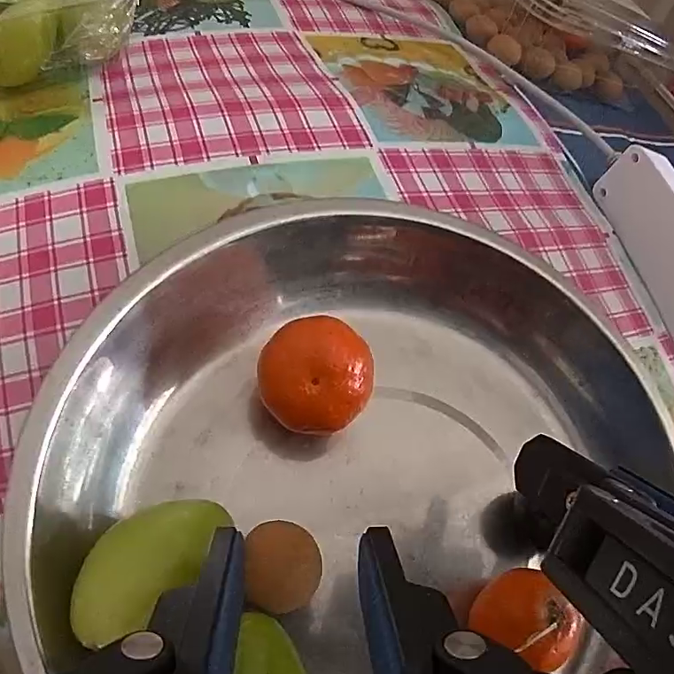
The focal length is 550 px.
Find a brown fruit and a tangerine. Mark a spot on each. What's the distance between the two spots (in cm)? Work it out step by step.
Brown fruit: pixel (282, 553), depth: about 14.8 cm
Tangerine: pixel (316, 366), depth: about 16.3 cm
Difference in the image plane: about 5.4 cm
Depth difference = 16.3 - 14.8 = 1.5 cm
Straight-line distance = sqrt(difference in the image plane^2 + depth difference^2) = sqrt(5.4^2 + 1.5^2) = 5.6 cm
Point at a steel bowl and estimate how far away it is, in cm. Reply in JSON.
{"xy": [488, 353], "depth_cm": 20.9}
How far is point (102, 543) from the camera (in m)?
0.133
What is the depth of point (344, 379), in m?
0.165
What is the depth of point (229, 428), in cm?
18.1
